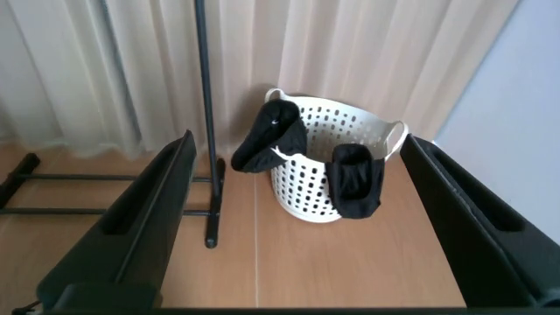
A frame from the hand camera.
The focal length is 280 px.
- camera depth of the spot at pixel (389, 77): 111 cm
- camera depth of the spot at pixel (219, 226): 101 cm
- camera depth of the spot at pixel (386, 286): 91 cm
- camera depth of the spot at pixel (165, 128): 120 cm
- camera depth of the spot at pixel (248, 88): 112 cm
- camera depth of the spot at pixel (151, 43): 97 cm
